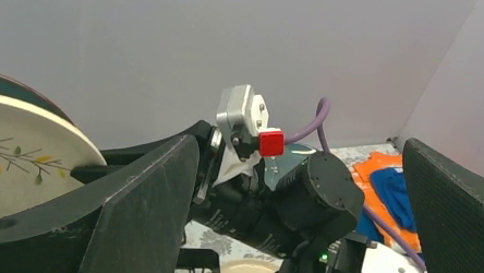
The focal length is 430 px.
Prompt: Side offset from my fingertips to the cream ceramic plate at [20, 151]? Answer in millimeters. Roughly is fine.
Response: 235 mm to the left

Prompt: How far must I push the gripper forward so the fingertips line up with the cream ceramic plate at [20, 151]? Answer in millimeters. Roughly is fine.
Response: 108 mm

